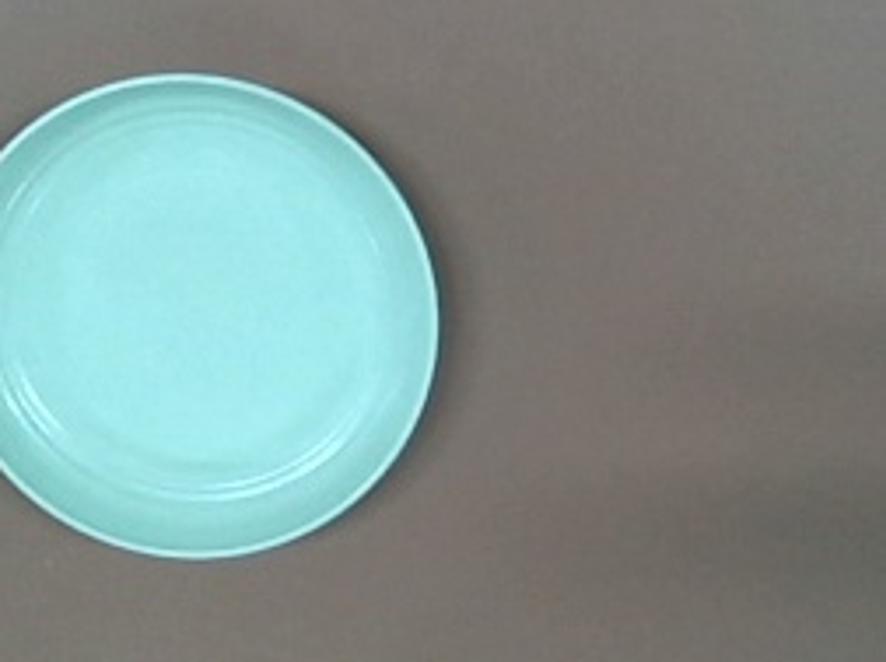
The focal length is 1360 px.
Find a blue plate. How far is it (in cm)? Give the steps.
Position in the image: (187, 274)
Edges: (189, 75), (189, 555)
Apparent size = 555 - 75 = 480 px
Real size ≈ 19.8 cm
Distance from the camera = focal length × real size / apparent size = 1360 × 19.8 / 480 = 56.1 cm
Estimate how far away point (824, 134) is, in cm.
55.1
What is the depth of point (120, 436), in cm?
57.0
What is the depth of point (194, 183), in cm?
54.8
